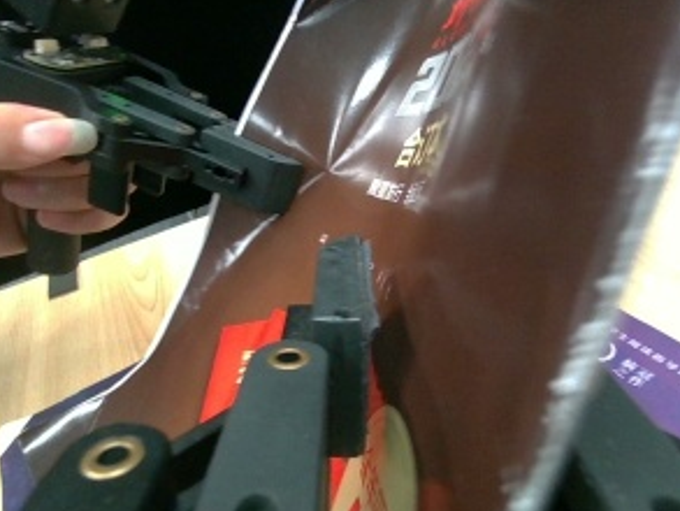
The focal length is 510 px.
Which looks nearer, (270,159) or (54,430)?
(270,159)

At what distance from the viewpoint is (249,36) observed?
1201 mm

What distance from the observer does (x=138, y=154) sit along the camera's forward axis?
196 millimetres

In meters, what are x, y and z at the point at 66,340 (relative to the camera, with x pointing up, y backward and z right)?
(-0.054, -0.324, -0.175)

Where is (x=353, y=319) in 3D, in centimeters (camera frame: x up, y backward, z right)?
(-1.0, -7.9, 0.2)

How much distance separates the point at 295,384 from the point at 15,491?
21.8cm

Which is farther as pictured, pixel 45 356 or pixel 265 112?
pixel 45 356

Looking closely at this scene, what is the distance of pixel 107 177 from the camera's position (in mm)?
208

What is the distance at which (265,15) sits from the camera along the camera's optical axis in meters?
1.192

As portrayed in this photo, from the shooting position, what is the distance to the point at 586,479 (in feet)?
0.170

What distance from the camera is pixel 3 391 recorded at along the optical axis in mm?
295

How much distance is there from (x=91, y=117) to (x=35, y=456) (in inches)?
6.05

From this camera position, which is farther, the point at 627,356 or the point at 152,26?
the point at 152,26

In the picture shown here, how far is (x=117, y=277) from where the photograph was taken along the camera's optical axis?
0.374 meters

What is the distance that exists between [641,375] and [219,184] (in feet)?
0.687

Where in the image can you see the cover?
(509, 142)

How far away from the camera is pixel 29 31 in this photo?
0.650 feet

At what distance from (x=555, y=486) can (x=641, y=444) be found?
11 mm
